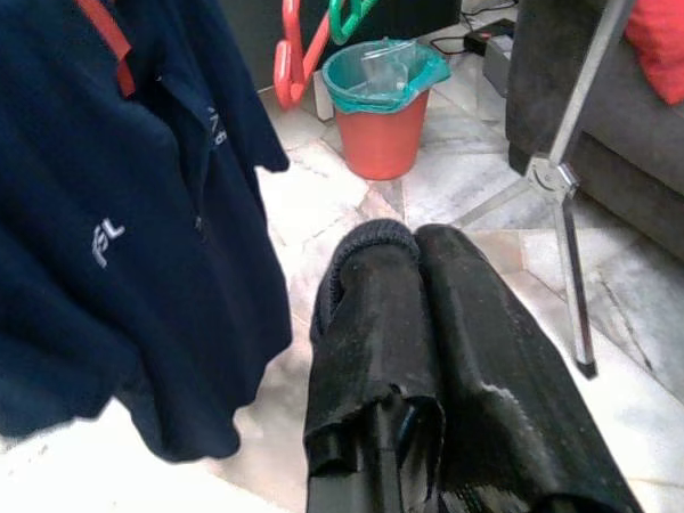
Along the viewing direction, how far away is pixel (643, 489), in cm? Close to 74.4 centimeters.
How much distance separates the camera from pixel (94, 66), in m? That's 0.280 meters.
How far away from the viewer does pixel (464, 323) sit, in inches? 2.5 inches from the camera.
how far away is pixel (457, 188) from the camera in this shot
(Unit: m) Roughly 1.226 meters.
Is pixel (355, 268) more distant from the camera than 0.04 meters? Yes.
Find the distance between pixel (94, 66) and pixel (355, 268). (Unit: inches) I get 11.0 inches.
